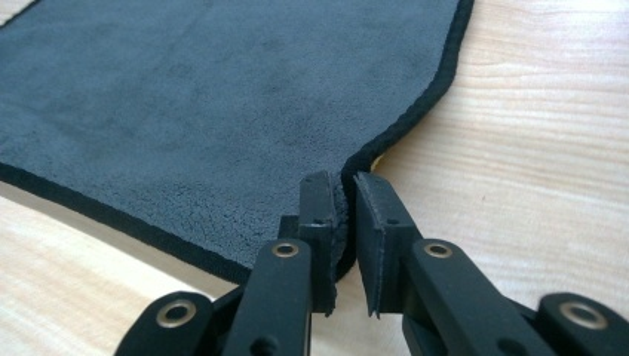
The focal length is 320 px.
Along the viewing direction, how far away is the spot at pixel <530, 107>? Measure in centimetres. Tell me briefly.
Relative to the camera, the spot at pixel <530, 107> sits at a depth of 16.2 centimetres.
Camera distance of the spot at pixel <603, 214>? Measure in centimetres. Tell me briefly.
In this image, the depth of the spot at pixel <603, 214> is roughly 13.1 centimetres.
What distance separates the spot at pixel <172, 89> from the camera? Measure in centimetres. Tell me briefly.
Measured from the camera, the spot at pixel <172, 89> is 20.7 centimetres away.
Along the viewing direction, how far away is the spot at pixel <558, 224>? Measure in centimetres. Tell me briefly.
The estimated depth of the spot at pixel <558, 224> from the camera is 13.1 centimetres.
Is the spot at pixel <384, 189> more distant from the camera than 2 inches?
Yep
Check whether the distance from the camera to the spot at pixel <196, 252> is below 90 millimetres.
Nope
